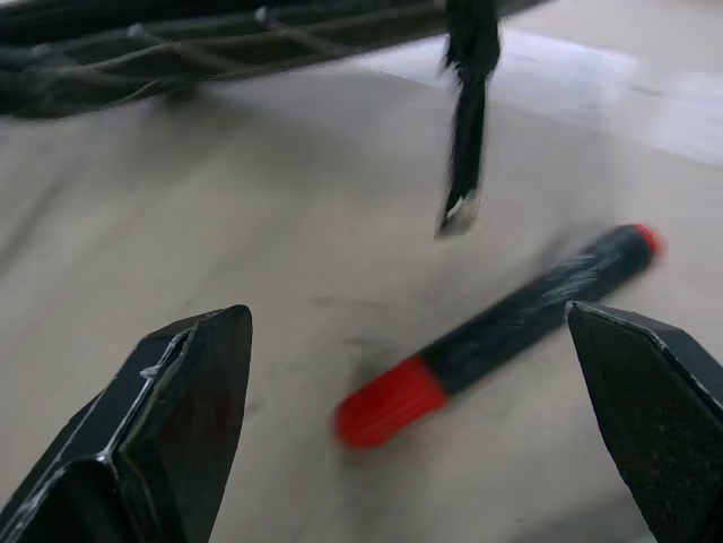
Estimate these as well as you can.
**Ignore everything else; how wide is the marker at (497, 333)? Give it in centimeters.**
Around 1.6 cm across.

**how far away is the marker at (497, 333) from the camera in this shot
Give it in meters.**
Maybe 0.138 m.

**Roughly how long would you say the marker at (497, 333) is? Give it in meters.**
My estimate is 0.124 m.

